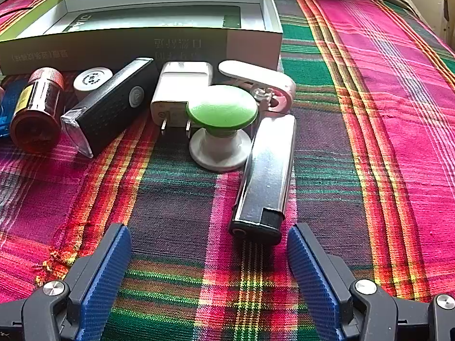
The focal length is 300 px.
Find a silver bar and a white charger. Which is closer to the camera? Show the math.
Silver bar: pixel (266, 178), depth: about 13.5 cm
White charger: pixel (177, 93), depth: about 16.2 cm
Depths: 13.5 < 16.2
Closer to the camera: silver bar
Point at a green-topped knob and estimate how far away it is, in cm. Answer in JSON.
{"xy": [220, 131], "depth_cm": 13.7}
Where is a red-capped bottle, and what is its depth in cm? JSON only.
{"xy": [37, 110], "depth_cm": 13.9}
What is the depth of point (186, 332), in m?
0.10
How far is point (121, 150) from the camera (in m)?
0.16
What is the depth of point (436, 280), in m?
0.10
